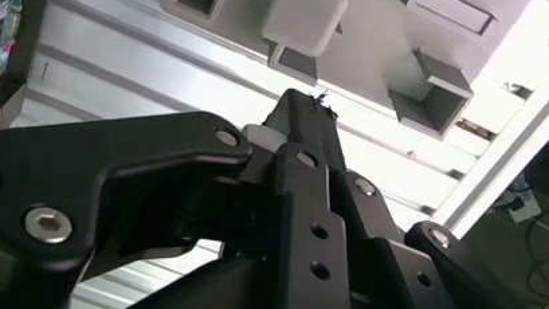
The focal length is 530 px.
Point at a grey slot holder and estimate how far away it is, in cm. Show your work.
Location: (435, 113)
Endpoints: (410, 125), (450, 64)
Size in the image = sqrt((450 - 410)^2 + (125 - 64)^2) = 73 px
Physical size ≈ 4.9 cm
Depth = focal length * physical size / size in the image = 530 * 4.9 / 73 = 35.6 cm
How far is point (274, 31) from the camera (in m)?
0.209
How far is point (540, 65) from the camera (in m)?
0.365
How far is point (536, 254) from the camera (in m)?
1.495
